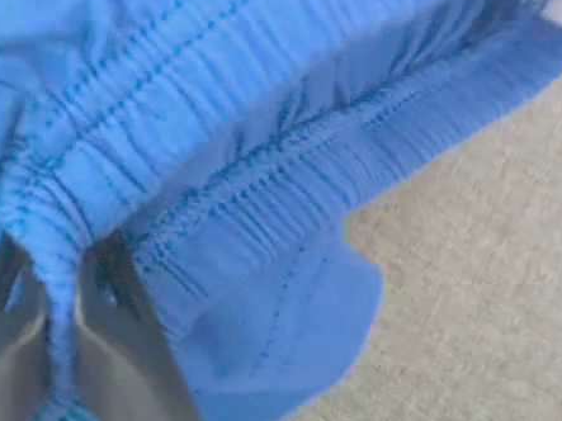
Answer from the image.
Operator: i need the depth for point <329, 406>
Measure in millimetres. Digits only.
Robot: 160
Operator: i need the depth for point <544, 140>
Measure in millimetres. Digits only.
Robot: 196
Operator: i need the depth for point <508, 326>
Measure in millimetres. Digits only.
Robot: 179
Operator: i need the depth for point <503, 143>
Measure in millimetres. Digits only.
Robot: 190
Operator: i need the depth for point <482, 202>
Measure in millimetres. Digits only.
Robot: 185
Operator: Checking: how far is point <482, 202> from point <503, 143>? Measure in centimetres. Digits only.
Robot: 1.8
